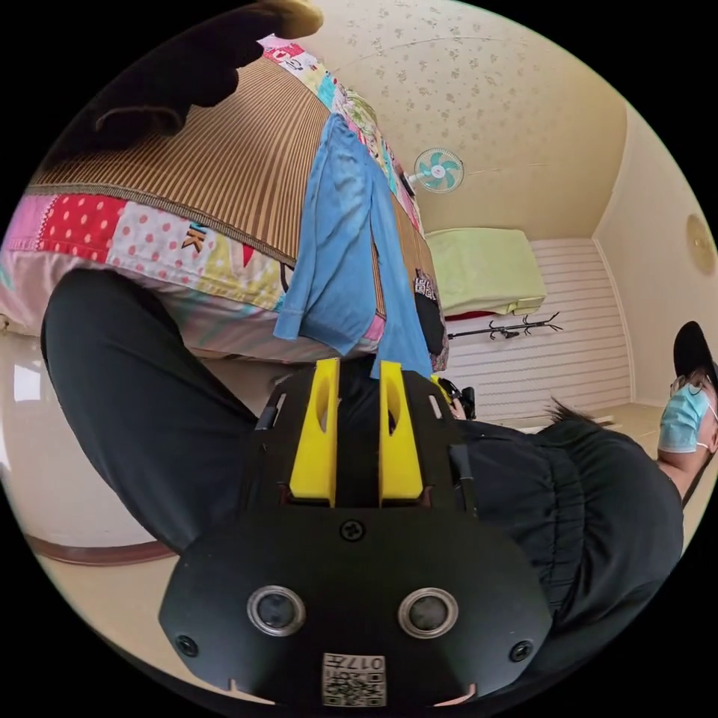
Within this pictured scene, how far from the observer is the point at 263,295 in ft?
0.944

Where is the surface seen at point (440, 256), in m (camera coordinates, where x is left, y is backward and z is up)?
(-0.842, -2.019, 1.201)

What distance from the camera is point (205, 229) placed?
178mm

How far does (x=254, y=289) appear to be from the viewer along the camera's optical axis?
0.272 metres

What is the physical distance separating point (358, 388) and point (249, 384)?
0.519m

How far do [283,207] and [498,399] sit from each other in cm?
277.9

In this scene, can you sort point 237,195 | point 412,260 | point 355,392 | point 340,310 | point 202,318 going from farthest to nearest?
point 412,260 > point 355,392 > point 340,310 > point 202,318 > point 237,195

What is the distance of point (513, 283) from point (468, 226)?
31.51 inches

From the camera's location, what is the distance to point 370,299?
1.570ft

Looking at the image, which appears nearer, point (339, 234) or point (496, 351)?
point (339, 234)

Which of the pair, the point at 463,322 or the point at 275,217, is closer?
the point at 275,217

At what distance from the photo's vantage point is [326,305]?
37.4 cm

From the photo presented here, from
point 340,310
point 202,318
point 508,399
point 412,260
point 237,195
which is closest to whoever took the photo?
point 237,195

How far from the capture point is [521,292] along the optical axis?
1746mm

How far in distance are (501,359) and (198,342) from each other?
274.1cm

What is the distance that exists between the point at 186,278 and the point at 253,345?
30.7 centimetres

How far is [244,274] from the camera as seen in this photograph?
0.811ft

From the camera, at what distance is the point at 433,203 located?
1.608 m

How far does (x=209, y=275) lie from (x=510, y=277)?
97.74 inches

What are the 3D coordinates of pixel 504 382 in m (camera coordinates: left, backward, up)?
(-1.727, -2.217, -0.199)

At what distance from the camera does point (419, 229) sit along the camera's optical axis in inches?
50.16

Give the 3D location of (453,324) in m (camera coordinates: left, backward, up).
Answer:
(-1.125, -2.435, 0.522)
